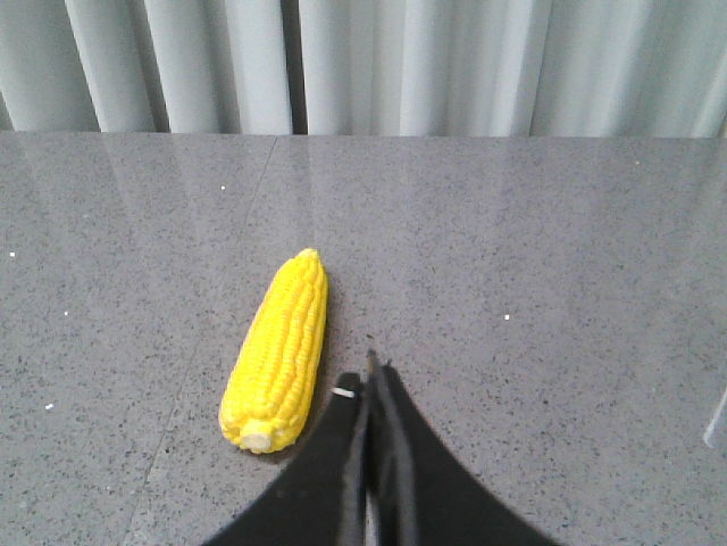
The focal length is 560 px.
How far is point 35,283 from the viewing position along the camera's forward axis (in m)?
0.458

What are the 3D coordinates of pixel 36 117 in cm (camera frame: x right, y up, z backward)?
(-40.7, 17.9, -71.2)

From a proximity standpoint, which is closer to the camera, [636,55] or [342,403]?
[342,403]

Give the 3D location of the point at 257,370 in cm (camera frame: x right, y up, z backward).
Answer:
(-5.9, -6.3, -32.0)

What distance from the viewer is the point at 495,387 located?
1.211ft

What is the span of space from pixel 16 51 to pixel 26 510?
57.1 centimetres

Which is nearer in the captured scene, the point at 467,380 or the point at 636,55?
the point at 467,380

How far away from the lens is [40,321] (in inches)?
16.60

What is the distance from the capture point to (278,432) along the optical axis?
31.0 cm

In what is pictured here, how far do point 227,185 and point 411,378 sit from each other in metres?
0.320

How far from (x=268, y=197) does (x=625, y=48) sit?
1.424ft

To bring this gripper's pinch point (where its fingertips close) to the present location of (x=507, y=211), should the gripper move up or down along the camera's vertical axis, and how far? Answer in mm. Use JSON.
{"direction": "up", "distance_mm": 80}

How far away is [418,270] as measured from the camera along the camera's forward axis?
47.3 centimetres

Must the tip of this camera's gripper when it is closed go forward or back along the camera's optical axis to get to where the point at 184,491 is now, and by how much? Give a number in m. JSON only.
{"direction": "forward", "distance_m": 0.194}

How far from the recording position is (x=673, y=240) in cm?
50.6

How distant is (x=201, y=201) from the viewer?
566 millimetres

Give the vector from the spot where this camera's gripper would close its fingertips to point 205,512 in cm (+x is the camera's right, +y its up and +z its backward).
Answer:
(-8.6, -10.3, -18.5)

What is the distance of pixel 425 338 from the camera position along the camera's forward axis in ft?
1.333

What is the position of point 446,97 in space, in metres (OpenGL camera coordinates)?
(0.107, 0.200, -0.691)

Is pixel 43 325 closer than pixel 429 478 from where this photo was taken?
No

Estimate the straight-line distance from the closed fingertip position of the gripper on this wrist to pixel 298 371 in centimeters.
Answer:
21.7

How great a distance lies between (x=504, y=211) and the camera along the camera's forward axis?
1.801 feet

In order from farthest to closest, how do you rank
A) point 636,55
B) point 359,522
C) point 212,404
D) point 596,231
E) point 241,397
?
point 636,55 → point 596,231 → point 212,404 → point 241,397 → point 359,522

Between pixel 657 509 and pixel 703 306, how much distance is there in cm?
19.5

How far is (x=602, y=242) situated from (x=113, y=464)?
42.3cm

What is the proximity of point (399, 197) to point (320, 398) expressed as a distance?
269mm

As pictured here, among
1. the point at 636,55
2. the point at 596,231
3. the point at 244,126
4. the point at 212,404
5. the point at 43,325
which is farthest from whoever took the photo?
the point at 244,126
